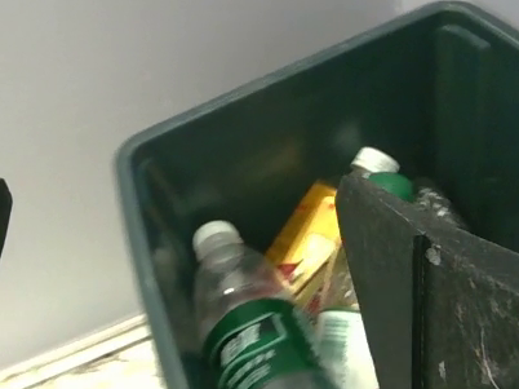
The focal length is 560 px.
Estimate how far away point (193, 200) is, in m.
0.41
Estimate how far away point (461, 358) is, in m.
0.08
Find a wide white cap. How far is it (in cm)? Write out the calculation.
Location: (375, 162)
Edges: (356, 155), (398, 168)
Size in the image = sqrt((398 - 356)**2 + (168 - 155)**2) = 44 px
Real size ~ 3.2 cm
Depth = focal length * real size / size in the image = 560 * 3.2 / 44 = 40.7 cm
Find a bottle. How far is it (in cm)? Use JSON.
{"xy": [276, 388], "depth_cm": 27.9}
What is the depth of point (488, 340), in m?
0.08
